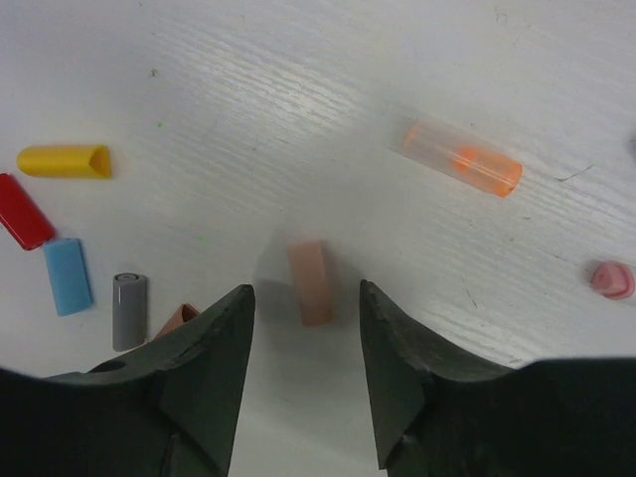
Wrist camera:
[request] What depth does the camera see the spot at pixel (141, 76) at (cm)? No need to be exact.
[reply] 14 centimeters.
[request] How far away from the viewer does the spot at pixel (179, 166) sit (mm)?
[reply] 148 millimeters.
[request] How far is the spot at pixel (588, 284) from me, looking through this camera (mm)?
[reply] 142 millimeters.
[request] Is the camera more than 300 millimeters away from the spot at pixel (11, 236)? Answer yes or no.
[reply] No.
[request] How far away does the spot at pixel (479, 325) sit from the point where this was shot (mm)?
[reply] 151 millimeters.
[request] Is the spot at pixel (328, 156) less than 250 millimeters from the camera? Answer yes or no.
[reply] Yes.
